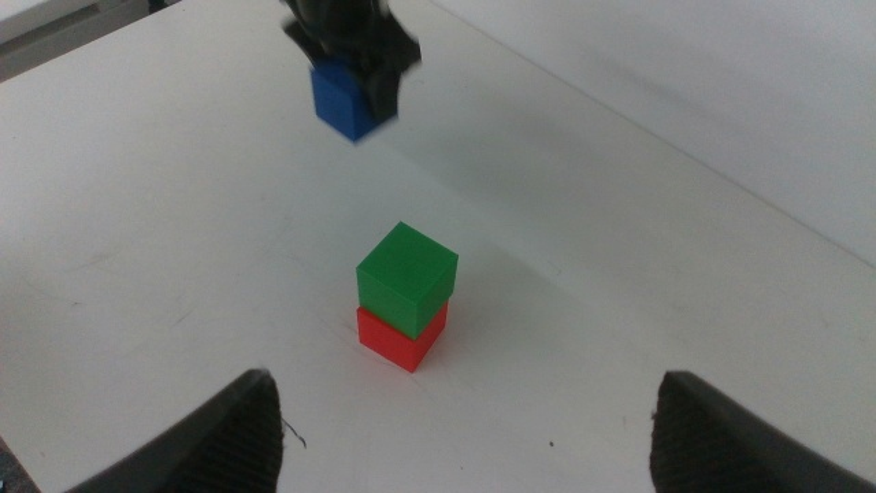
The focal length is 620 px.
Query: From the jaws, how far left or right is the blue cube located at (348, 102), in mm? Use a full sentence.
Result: With respect to the gripper tips, the lateral displacement of the blue cube located at (348, 102) is 73 millimeters left.
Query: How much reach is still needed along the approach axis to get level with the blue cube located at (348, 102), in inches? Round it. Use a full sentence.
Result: Only counting the approach direction, the blue cube located at (348, 102) is forward of the fingertip plane by 14 inches.
